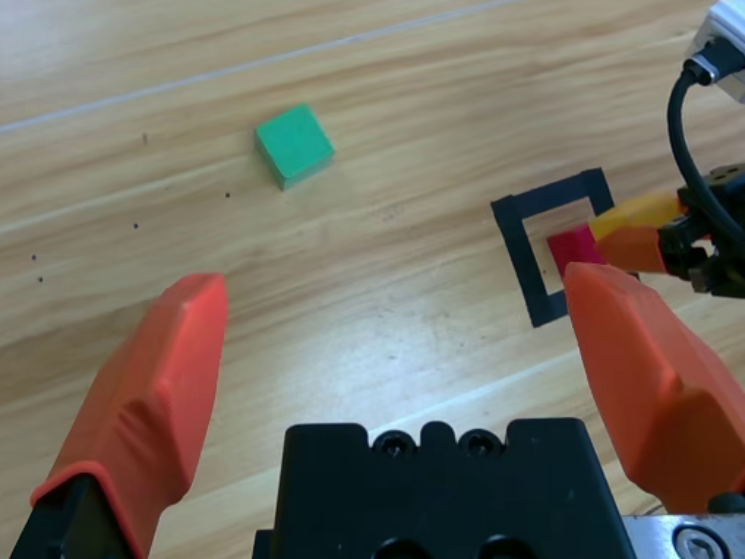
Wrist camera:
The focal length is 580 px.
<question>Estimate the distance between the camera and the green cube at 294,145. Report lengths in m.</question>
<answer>0.386</answer>
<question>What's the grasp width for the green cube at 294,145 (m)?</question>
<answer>0.042</answer>
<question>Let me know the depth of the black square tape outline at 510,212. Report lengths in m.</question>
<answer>0.452</answer>
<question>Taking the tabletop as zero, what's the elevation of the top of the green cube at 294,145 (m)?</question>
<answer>0.041</answer>
